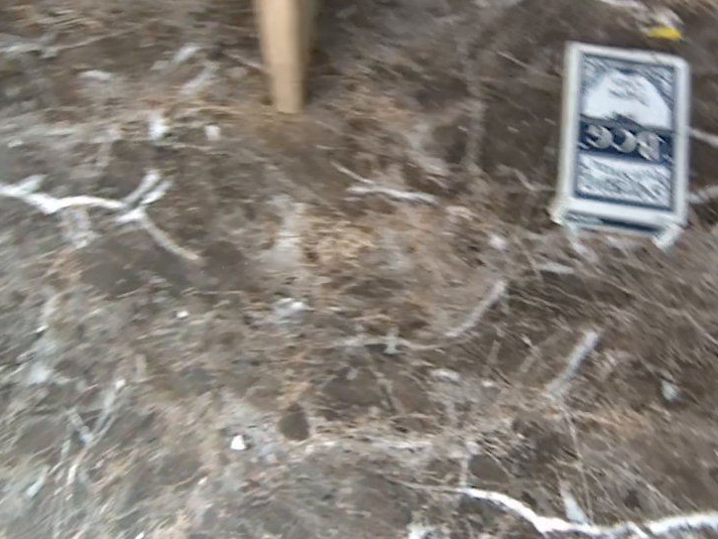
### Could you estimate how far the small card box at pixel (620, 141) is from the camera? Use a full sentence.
Along the camera's viewing axis, the small card box at pixel (620, 141) is 358 millimeters out.

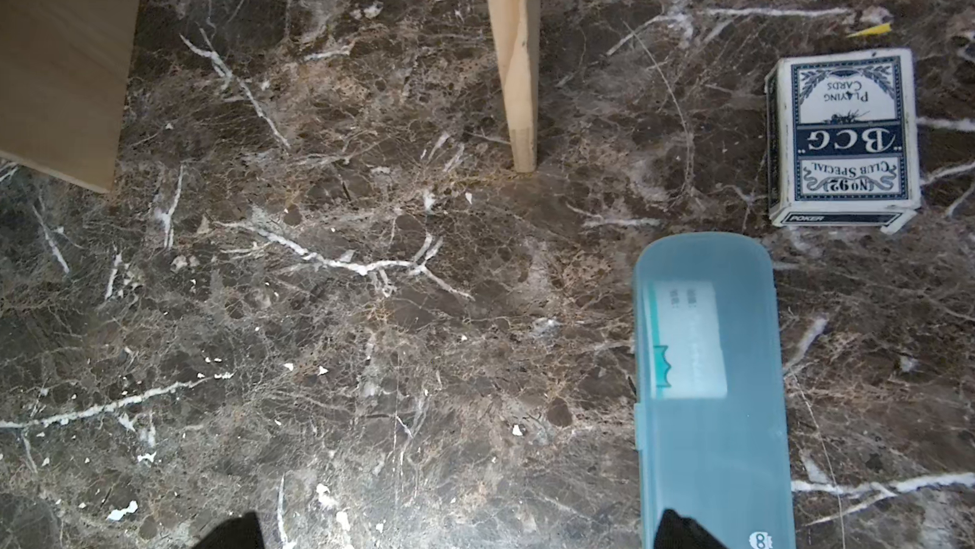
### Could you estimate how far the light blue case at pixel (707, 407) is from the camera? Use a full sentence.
Along the camera's viewing axis, the light blue case at pixel (707, 407) is 234 millimeters out.

